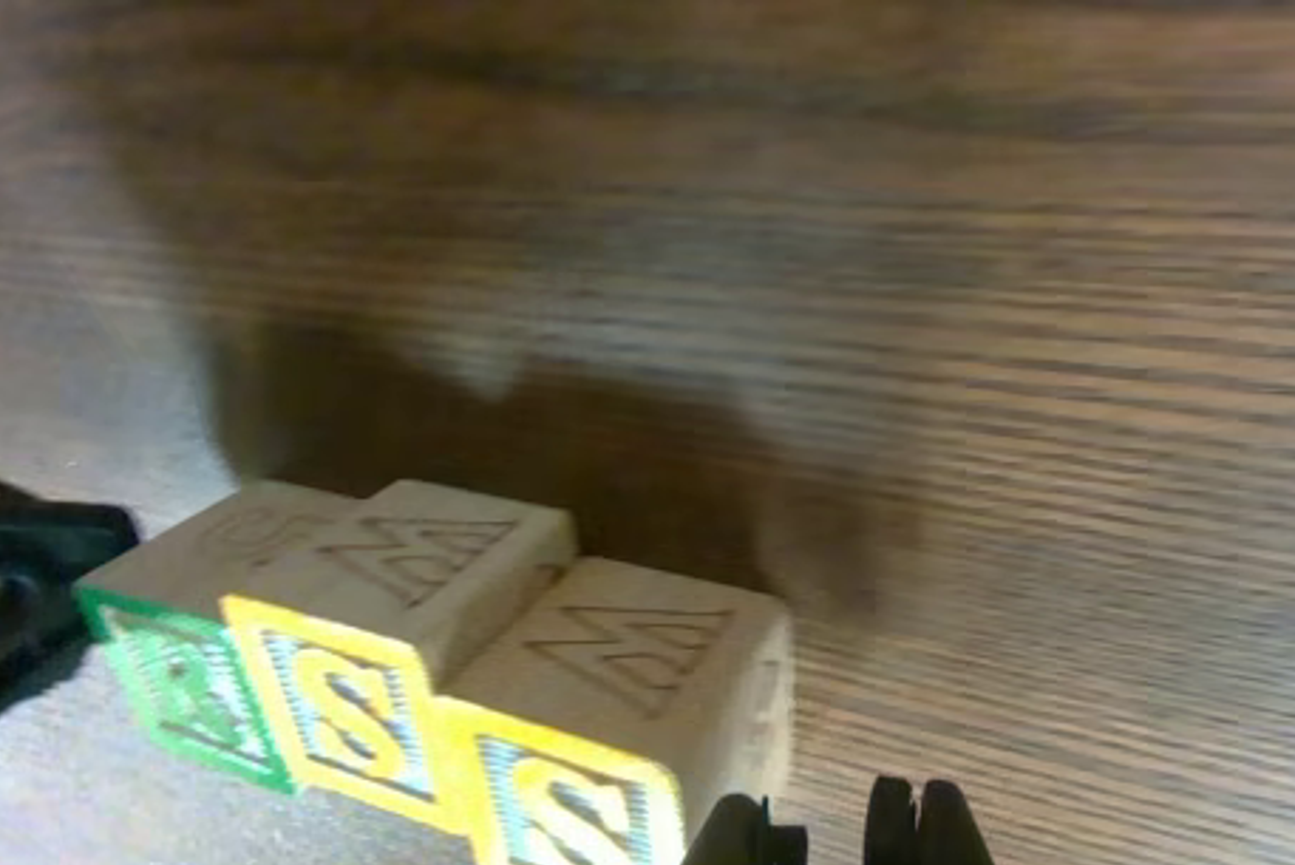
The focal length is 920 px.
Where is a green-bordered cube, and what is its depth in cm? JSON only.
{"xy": [151, 594], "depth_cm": 11.9}
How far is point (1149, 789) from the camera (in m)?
0.107
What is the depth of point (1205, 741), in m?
0.101
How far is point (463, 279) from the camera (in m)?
0.111
